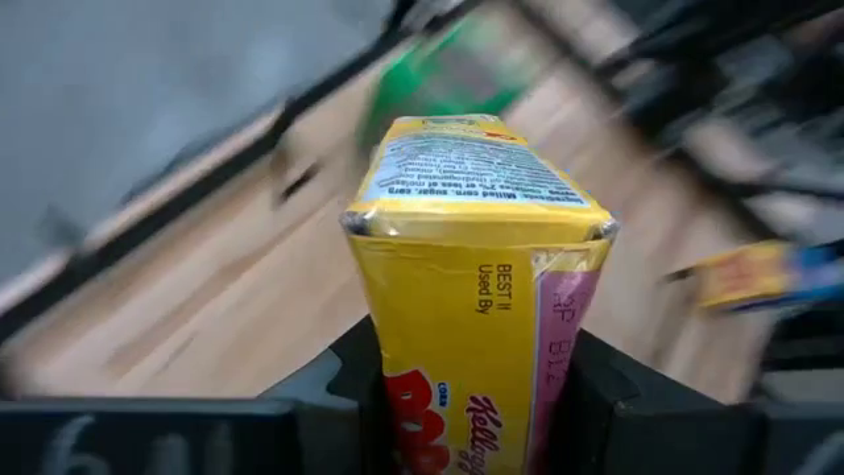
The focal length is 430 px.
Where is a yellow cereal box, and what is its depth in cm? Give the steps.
Position in the image: (482, 235)
Edge pixels: (358, 265), (575, 333)
Size in pixels = sqrt((575 - 358)^2 + (333 - 265)^2) = 227 px
Actual size ≈ 3.3 cm
Depth = focal length * actual size / size in pixels = 430 * 3.3 / 227 = 6.3 cm
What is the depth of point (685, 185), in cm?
74.9
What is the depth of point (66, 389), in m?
0.391
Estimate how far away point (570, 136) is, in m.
0.700
